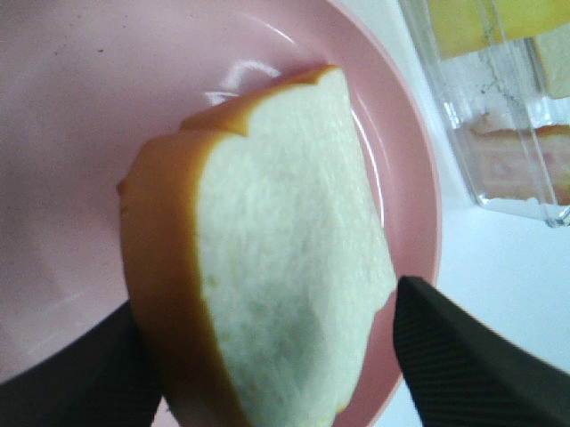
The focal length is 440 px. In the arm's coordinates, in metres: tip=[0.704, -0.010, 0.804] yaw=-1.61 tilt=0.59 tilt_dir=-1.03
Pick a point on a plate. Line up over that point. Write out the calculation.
Plate: at (101, 76)
Going straight down, the gripper lands at: (199, 263)
Error right in the picture ≈ -0.037 m
Error up in the picture ≈ 0.071 m
Picture right, in the arm's axes = (cos(yaw), sin(yaw)) = (cos(-1.61), sin(-1.61)) = (-0.039, -0.999)
Picture up, in the arm's axes = (-sin(yaw), cos(yaw)) = (0.999, -0.039)
Move = error right × picture right + error up × picture up = -0.037 × (-0.039, -0.999) + 0.071 × (0.999, -0.039) = (0.072, 0.034) m
Target = tip + move = (0.704, -0.010) + (0.072, 0.034) = (0.776, 0.024) m
Distance to move = √(0.072² + 0.034²) = 0.080 m
Lined up before the move (within 0.02 m)? 0.080 ≥ 0.02, so no
